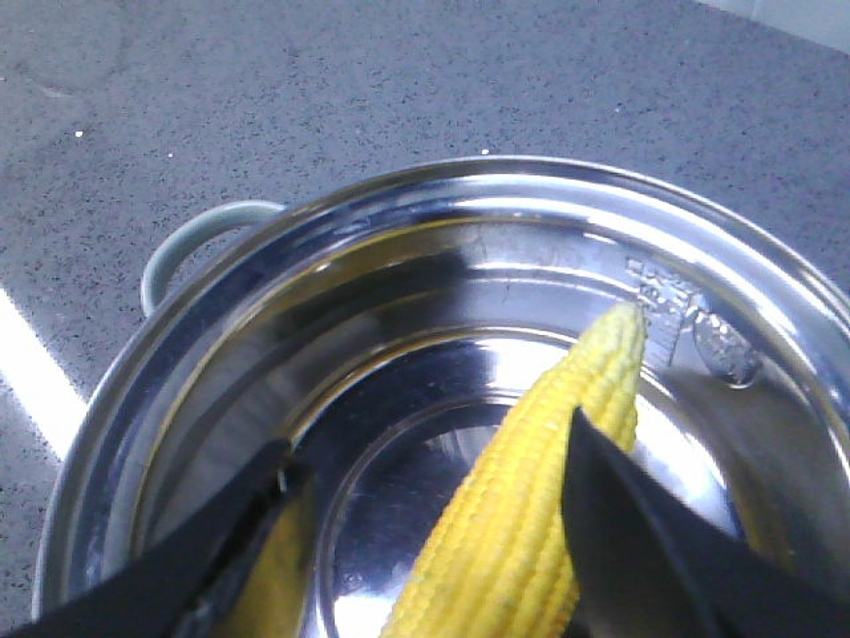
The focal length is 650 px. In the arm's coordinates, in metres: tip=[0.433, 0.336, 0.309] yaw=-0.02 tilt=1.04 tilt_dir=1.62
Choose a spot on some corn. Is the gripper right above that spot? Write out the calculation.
Corn: pixel (492, 574)
Going straight down, the gripper lands at: (461, 565)
Error right in the image: about 0.007 m
Error up in the image: about -0.002 m
Image right, in the arm's axes = (cos(yaw), sin(yaw)) = (cos(-0.02), sin(-0.02)) = (1.000, -0.020)
Image up, in the arm's axes = (-sin(yaw), cos(yaw)) = (0.020, 1.000)
Move = error right * image right + error up * image up = 0.007 * (1.000, -0.020) + (-0.002) * (0.020, 1.000) = (0.007, -0.002) m
Target = tip + move = (0.433, 0.336) + (0.007, -0.002) = (0.440, 0.334) m
Length of the move = sqrt(0.007^2 + (-0.002)^2) = 0.007 m
Lined up (within 0.02 m)? 0.007 < 0.02, so yes
